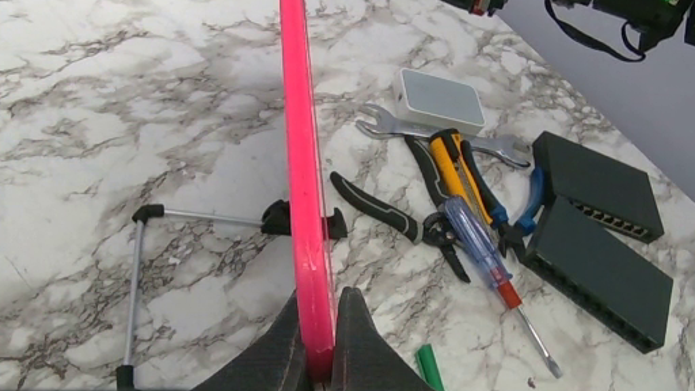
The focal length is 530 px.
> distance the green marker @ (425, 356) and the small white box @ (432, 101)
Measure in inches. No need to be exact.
I'd say 12 inches.
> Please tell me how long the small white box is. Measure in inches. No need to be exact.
I'd guess 4 inches.
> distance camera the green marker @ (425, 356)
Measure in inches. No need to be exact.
About 17 inches from the camera.
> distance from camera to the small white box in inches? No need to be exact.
Approximately 24 inches.
